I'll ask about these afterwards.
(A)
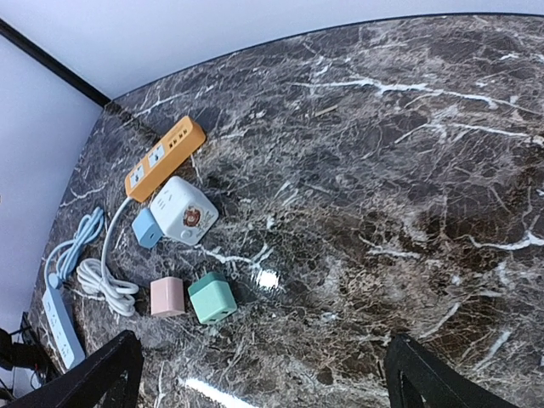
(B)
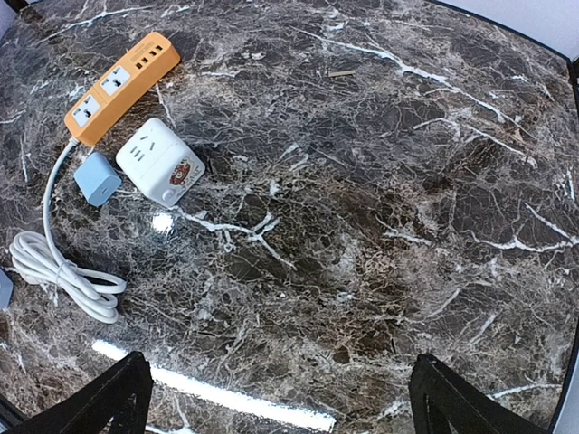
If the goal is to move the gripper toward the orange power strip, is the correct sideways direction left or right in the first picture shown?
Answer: left
